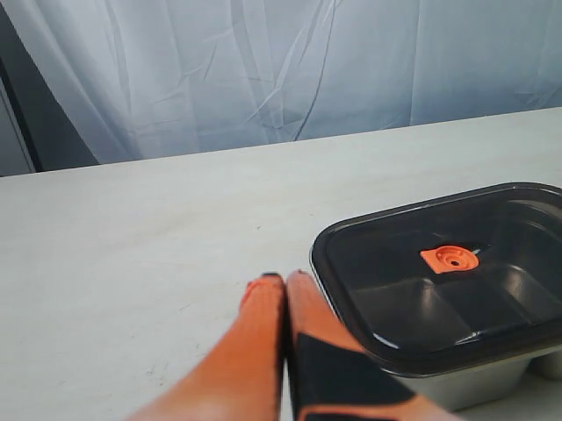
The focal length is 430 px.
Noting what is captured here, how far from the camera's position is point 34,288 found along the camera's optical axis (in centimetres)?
41.6

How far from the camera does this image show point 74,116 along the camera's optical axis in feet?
2.40

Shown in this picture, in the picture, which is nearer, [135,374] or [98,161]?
[135,374]

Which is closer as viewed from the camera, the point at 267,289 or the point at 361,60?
the point at 267,289

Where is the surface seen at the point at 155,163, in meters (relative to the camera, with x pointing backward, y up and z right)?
(-0.645, 0.041, -0.184)

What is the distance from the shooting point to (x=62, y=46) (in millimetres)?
656

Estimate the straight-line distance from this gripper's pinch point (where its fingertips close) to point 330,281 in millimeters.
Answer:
197

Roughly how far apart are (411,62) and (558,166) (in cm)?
29.5

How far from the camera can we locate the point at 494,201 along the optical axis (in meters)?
0.37

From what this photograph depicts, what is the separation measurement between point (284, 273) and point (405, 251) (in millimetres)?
119

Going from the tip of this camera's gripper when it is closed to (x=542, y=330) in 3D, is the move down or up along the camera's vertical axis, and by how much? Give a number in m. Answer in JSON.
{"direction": "down", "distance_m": 0.049}

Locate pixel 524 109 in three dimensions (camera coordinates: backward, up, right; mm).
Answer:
(-840, 157, 471)

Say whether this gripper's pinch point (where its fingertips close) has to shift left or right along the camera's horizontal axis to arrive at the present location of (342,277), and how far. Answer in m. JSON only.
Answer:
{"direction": "right", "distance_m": 0.044}

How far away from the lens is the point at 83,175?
2.034 feet

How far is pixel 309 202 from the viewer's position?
530 mm

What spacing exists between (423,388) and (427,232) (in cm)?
15.6

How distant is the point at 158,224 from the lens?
503mm

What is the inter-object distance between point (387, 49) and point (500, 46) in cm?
20.5

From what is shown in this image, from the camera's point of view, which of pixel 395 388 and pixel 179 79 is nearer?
pixel 395 388

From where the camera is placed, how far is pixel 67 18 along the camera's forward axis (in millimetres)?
629

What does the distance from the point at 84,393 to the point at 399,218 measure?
0.28 m

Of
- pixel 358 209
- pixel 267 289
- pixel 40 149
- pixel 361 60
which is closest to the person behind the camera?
pixel 267 289

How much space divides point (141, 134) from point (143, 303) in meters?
0.41

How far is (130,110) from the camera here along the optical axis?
71.3 centimetres

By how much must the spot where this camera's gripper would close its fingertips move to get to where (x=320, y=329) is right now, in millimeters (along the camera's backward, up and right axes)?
(34, 5, 6)

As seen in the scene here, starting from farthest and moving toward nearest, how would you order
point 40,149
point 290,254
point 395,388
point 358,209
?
point 40,149, point 358,209, point 290,254, point 395,388

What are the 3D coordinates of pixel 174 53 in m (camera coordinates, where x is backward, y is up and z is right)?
(-0.678, 0.214, -0.164)
